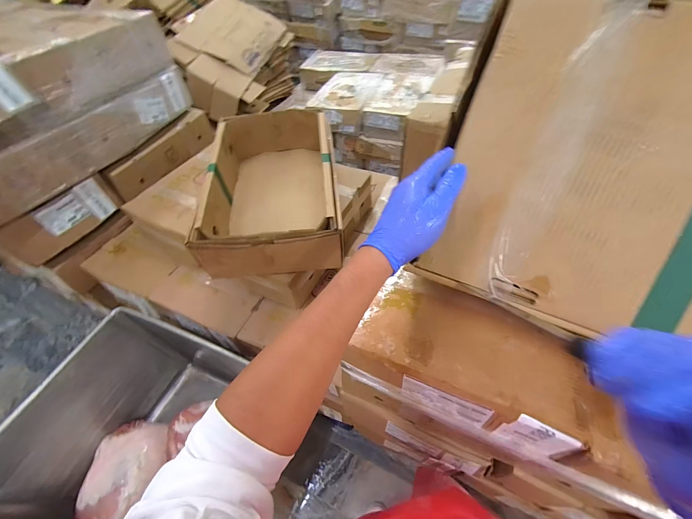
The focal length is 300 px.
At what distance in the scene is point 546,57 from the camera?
0.357 m

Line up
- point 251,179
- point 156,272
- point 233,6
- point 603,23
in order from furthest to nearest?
point 233,6, point 156,272, point 251,179, point 603,23

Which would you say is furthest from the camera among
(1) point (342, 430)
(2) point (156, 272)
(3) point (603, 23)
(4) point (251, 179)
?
(1) point (342, 430)

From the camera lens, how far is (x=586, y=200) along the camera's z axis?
35.7cm

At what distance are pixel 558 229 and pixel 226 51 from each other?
2.169 m

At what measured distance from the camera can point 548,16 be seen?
1.177 feet

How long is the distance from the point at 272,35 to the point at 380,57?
82.6cm

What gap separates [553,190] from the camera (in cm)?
36.7

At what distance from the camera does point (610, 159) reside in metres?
0.346

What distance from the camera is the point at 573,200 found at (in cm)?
36.1

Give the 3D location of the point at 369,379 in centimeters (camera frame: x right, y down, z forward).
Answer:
(4.5, 23.4, 58.1)

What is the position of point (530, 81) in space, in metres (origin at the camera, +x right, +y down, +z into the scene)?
(0.225, -0.217, 0.364)

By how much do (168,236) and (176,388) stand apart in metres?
0.741

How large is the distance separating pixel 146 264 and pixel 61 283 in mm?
395

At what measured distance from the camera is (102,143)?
3.655ft

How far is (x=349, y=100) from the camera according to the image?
6.289ft

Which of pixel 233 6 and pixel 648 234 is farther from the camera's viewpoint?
pixel 233 6

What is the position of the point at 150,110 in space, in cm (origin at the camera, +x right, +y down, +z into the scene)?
(-80.5, -61.1, 122.3)

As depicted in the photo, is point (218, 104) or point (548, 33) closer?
point (548, 33)

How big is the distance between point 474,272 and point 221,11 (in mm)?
2368

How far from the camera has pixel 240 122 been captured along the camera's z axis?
1020 mm

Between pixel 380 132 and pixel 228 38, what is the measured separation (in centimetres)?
111.6

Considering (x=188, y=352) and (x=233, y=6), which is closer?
(x=188, y=352)
